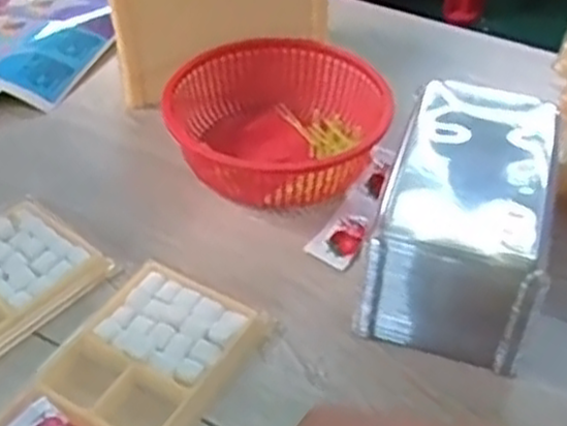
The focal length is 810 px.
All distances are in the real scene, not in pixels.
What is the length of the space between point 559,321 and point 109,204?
0.867 ft

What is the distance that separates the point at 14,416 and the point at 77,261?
0.101 metres

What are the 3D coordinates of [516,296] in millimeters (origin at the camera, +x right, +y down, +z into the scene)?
(103, 37, 362)

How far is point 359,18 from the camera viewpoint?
2.192ft

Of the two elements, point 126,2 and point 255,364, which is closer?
point 255,364

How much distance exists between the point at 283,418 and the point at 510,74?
35.5 cm

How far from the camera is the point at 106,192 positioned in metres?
0.499

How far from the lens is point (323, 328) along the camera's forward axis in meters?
0.420

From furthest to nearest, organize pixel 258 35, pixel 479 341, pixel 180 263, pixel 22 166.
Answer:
pixel 258 35
pixel 22 166
pixel 180 263
pixel 479 341

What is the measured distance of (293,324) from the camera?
0.419 meters

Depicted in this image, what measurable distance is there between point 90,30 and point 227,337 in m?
0.325

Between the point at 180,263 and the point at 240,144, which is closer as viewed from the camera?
the point at 180,263

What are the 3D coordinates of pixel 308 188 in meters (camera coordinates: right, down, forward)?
(0.014, -0.014, 0.469)

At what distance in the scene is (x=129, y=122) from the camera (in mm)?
552

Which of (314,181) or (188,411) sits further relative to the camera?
(314,181)

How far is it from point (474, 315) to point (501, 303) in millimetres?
16

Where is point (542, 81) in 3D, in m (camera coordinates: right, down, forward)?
(0.188, -0.096, 0.595)

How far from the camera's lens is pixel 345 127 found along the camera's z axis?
0.550 m

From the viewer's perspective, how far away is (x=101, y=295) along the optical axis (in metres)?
0.431

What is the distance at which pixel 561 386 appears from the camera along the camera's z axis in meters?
0.394

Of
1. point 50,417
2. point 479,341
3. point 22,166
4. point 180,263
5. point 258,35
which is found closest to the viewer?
point 50,417

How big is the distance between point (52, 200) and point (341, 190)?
0.177 m

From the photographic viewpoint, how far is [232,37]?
22.16 inches
